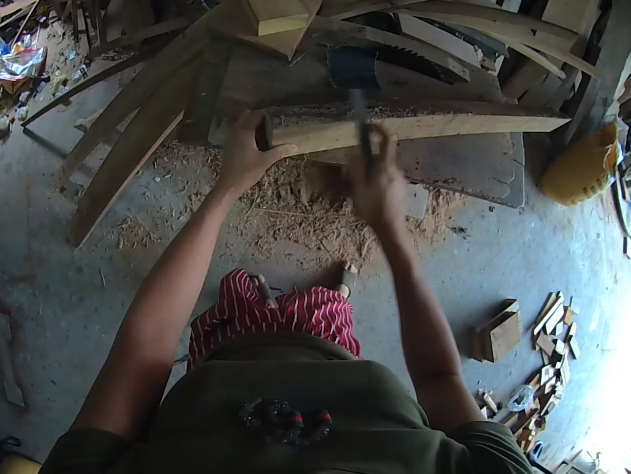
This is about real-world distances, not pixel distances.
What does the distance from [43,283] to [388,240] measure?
1663 millimetres

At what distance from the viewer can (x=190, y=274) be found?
330 millimetres

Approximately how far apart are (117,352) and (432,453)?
29.4cm

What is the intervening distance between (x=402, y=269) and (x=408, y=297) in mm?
37

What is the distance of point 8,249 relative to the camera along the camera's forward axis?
3.291 feet

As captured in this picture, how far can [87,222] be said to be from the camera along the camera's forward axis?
39.44 inches

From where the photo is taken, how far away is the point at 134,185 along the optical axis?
3.935ft

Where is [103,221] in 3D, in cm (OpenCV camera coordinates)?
(-98.2, -7.6, 114.6)

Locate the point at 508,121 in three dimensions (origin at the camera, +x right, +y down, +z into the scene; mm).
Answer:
(411, -233, 496)

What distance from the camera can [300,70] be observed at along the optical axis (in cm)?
50.3

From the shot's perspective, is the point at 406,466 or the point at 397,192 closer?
the point at 406,466

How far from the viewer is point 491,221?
1.545 m

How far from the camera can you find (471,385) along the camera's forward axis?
1485mm

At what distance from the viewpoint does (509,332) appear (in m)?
1.309

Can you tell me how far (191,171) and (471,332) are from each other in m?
1.671

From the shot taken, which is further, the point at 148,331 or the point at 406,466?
the point at 148,331

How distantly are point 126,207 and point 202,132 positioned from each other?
99.0cm

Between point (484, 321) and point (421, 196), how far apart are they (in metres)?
0.818

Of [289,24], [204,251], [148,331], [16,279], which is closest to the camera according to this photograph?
[148,331]

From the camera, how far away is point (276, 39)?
48.2cm

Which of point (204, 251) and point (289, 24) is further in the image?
point (289, 24)

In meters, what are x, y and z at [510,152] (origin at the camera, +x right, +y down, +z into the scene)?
(0.484, -0.199, 0.597)

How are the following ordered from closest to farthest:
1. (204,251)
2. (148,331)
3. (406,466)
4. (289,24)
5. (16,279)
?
(406,466) → (148,331) → (204,251) → (289,24) → (16,279)
